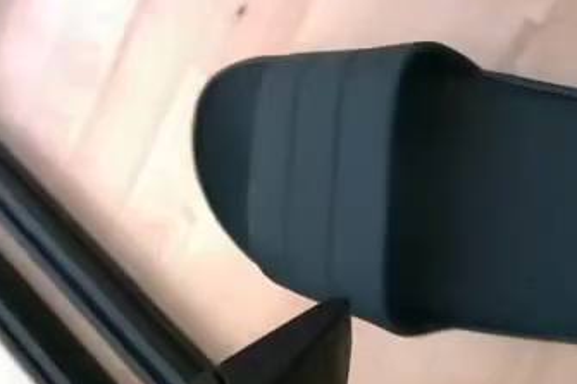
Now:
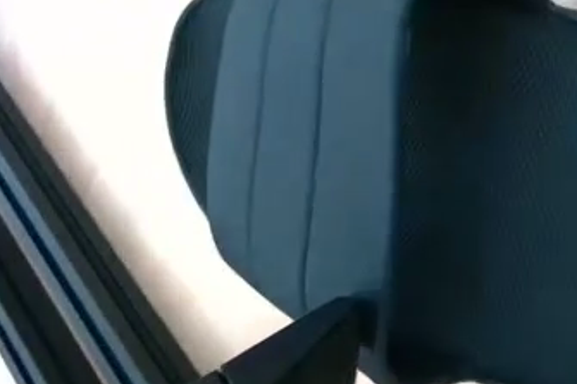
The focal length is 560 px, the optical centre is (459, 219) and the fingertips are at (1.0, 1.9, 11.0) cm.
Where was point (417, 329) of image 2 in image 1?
[410, 292]
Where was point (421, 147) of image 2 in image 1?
[401, 170]
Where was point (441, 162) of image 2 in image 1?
[417, 180]
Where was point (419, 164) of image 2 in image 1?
[401, 182]
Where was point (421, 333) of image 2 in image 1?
[413, 298]
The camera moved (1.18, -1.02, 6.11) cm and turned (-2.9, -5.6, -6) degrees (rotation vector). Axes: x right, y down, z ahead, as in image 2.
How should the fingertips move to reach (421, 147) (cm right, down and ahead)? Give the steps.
Match in image 1: (401, 170)
Lens distortion: small
Corrected for the turn = (401, 170) rotated by (2.9, 5.6, 6) degrees = (463, 139)
Shift in x = 463 - 421 = 42 px
Pixels from centre = 463 - 459 = 4 px
Depth = (focal length * move right - pixels from centre * move ahead) / shift = (560 * 1.18 - 4 * 6.11) / 42 = (660.8 - 24.44) / 42 = 636.36 / 42 = 15.2 cm
Right of the camera = (x - centre x) * depth / focal length = (421 - 459) * 15.2 / 560 = -1.0 cm
Down from the camera = (y - centre y) * depth / focal length = (147 - 219) * 15.2 / 560 = -2.0 cm
From the fingertips = (right, down, depth) - fingertips = (-1.0, -2.0, 15.2) - (1.0, 1.9, 11.0) = (-2.0, -3.9, 4.2) cm
Between the fingers? no
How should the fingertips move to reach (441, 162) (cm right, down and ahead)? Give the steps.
Match in image 1: (417, 180)
Lens distortion: small
Corrected for the turn = (417, 180) rotated by (2.9, 5.6, 6) degrees = (477, 150)
Shift in x = 477 - 441 = 36 px
Pixels from centre = 477 - 459 = 18 px
Depth = (focal length * move right - pixels from centre * move ahead) / shift = (560 * 1.18 - 18 * 6.11) / 36 = (660.8 - 109.98) / 36 = 550.82 / 36 = 15.3 cm
Right of the camera = (x - centre x) * depth / focal length = (441 - 459) * 15.3 / 560 = -0.5 cm
Down from the camera = (y - centre y) * depth / focal length = (162 - 219) * 15.3 / 560 = -1.6 cm
From the fingertips = (right, down, depth) - fingertips = (-0.5, -1.6, 15.3) - (1.0, 1.9, 11.0) = (-1.5, -3.5, 4.3) cm
Between the fingers? no
